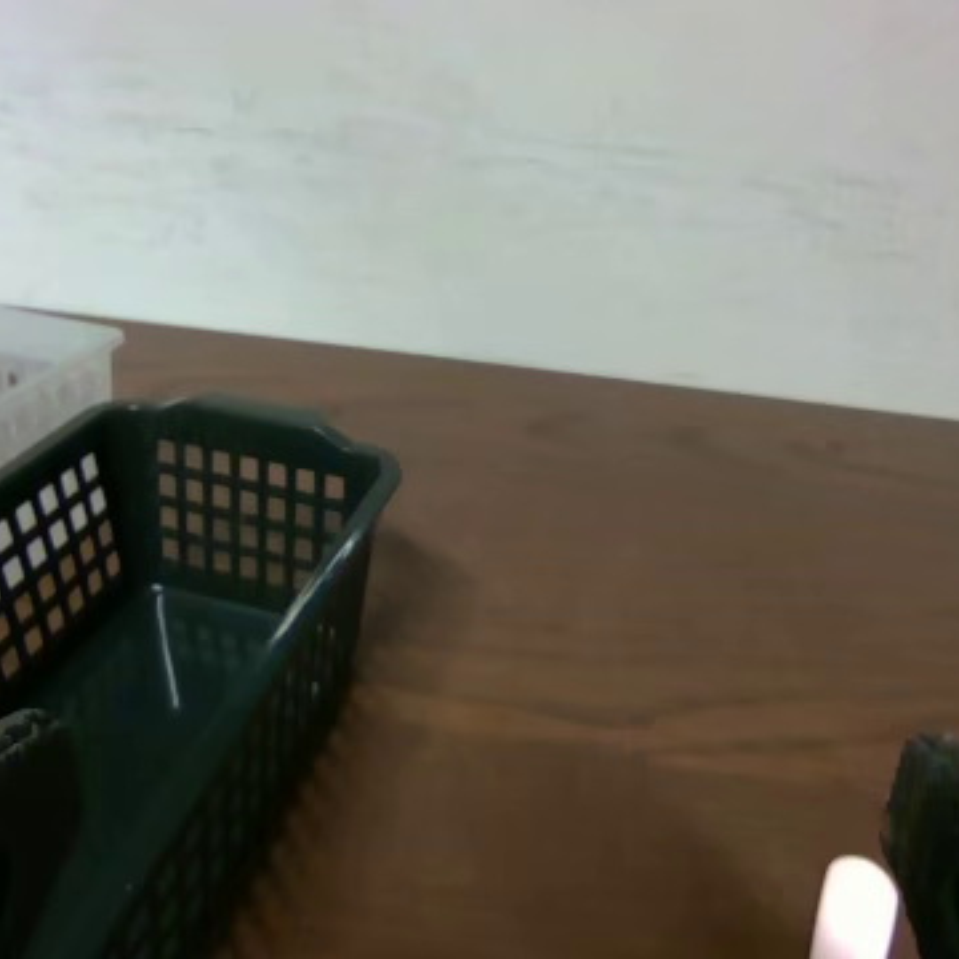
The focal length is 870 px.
Would turning the camera to the right make the black basket located at (126, 590) drift toward the edge of the frame?
yes
Which side of the black basket located at (126, 590) would you tap to send it away from the middle of the picture, left or right?
right
